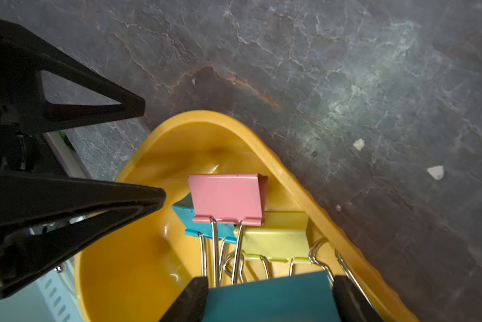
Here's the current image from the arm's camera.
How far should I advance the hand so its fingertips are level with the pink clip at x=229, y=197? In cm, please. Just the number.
6.6
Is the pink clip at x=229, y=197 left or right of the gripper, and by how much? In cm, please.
2.7 left
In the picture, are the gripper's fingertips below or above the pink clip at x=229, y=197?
below
